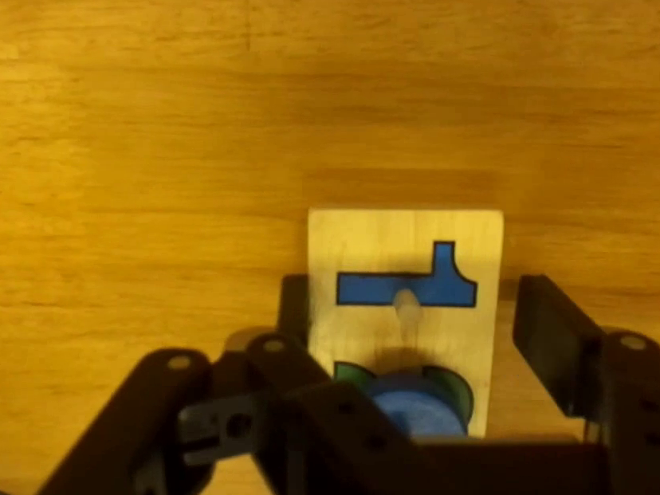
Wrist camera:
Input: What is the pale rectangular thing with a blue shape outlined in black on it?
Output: A wooden tile
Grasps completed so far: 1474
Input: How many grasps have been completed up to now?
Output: 1474 grasps
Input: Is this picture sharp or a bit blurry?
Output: A bit blurry
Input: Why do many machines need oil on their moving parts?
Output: Oil reduces friction and wear so the parts move smoothly.
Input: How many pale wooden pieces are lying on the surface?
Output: One
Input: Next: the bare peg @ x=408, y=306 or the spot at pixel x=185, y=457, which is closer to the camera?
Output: the spot at pixel x=185, y=457
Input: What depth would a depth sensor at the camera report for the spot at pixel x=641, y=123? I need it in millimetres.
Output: roughly 163 millimetres
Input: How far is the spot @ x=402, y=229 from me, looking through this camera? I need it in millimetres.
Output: roughly 160 millimetres
